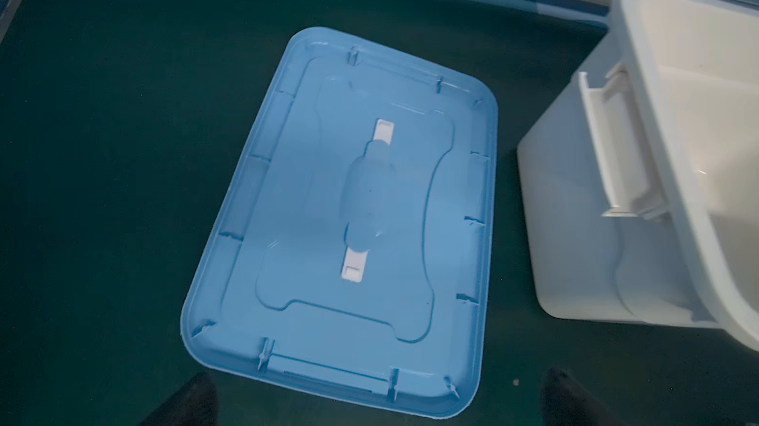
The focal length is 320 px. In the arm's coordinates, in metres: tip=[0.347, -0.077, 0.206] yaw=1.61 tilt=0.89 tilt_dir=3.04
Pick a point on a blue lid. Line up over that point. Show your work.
Blue lid: at (336, 305)
Where the gripper would land: (331, 361)
Error right in the picture ≈ 0.002 m
Error up in the picture ≈ 0.040 m
Picture right, in the arm's axes = (cos(yaw), sin(yaw)) = (cos(1.61), sin(1.61)) = (-0.039, 0.999)
Picture up, in the arm's axes = (-sin(yaw), cos(yaw)) = (-0.999, -0.039)
Move = error right × picture right + error up × picture up = 0.002 × (-0.039, 0.999) + 0.040 × (-0.999, -0.039) = (-0.040, 0.000) m
New position = tip + move = (0.347, -0.077) + (-0.040, 0.000) = (0.307, -0.077) m
Distance to move = √((-0.040)² + 0.000²) = 0.040 m
Lined up before the move (within 0.02 m)? 0.040 ≥ 0.02, so no
